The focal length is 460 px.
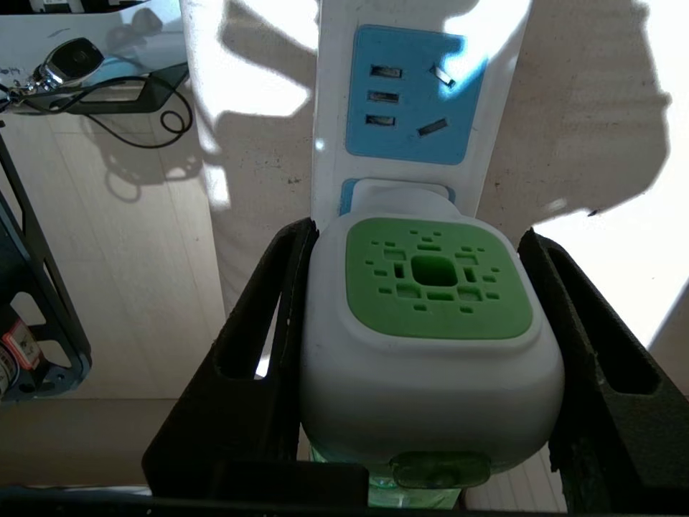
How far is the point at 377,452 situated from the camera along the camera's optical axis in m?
0.074

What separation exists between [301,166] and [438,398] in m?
0.113

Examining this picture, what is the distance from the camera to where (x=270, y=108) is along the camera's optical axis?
155 mm

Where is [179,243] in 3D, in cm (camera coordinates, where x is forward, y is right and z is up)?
(117.6, -40.6, 3.7)

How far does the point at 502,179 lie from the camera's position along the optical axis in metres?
0.166

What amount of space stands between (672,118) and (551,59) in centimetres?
4.9

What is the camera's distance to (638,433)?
6.2cm

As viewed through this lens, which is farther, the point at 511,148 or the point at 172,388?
the point at 172,388

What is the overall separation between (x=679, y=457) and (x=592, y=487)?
0.015 meters

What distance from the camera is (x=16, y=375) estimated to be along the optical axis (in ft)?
1.250

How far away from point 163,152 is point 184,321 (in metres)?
0.506

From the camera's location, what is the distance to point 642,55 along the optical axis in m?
0.137

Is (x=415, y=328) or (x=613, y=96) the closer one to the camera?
(x=415, y=328)

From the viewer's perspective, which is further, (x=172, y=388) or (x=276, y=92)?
(x=172, y=388)

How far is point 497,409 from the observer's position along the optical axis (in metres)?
0.072

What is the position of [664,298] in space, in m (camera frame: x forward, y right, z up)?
(0.195, 0.143, -0.018)

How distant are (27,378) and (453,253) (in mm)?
425

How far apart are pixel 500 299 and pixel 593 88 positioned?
0.103 meters

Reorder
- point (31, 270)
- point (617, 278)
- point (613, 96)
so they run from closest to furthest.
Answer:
point (613, 96) → point (617, 278) → point (31, 270)

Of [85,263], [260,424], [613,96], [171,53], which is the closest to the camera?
[260,424]

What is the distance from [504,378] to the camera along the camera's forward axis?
0.073 metres

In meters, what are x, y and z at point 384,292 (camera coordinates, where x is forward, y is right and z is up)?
(0.084, 0.007, -0.006)

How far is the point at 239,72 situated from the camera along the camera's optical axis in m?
0.149
